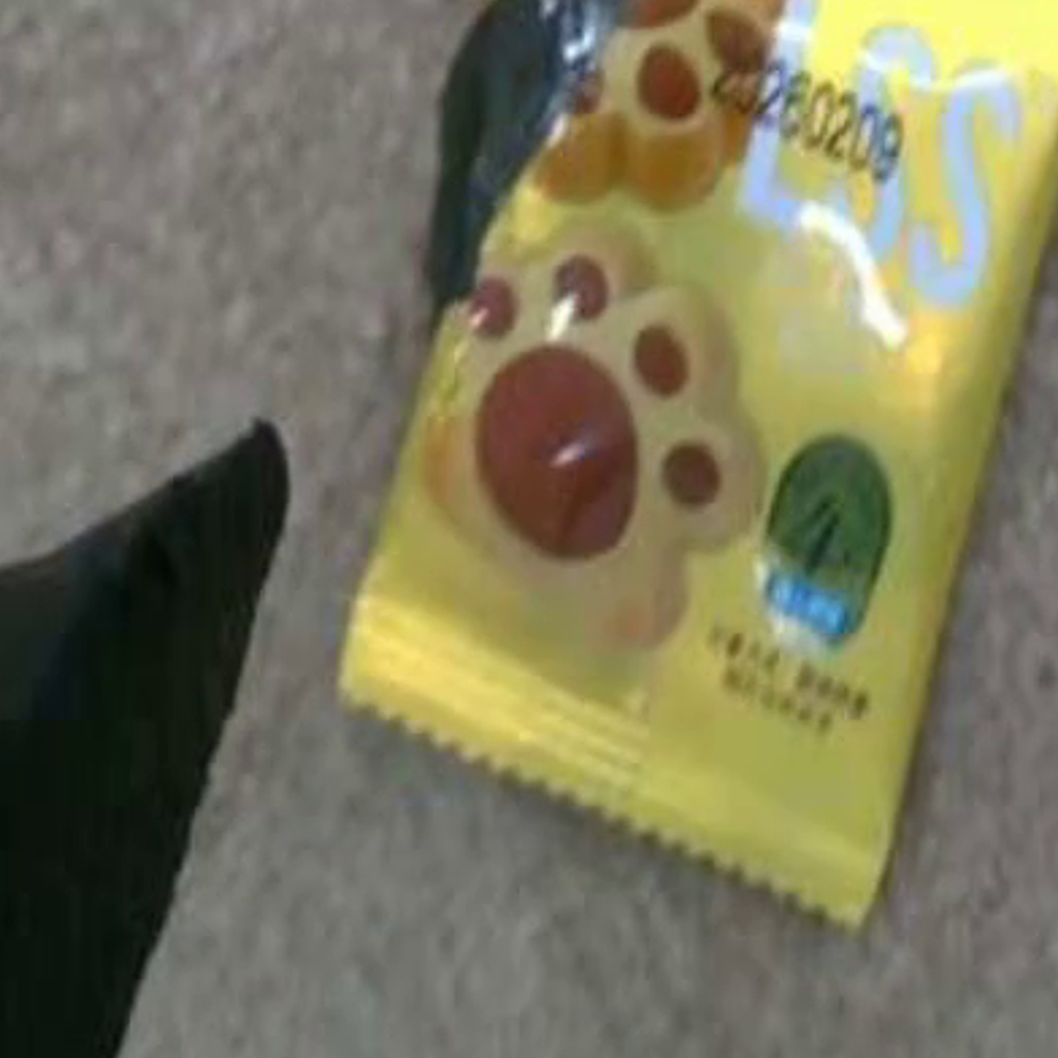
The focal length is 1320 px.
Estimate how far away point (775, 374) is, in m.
0.124
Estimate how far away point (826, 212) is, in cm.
12.3
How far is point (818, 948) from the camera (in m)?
0.135
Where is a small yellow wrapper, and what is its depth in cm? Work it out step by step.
Position in the image: (772, 290)
Edges: (436, 185), (1018, 344)
Size in the image = sqrt((1018 - 436)**2 + (344 - 185)**2) = 603 px
Physical size ~ 5.7 cm
Distance = focal length * physical size / size in the image = 1320 * 5.7 / 603 = 12.5 cm
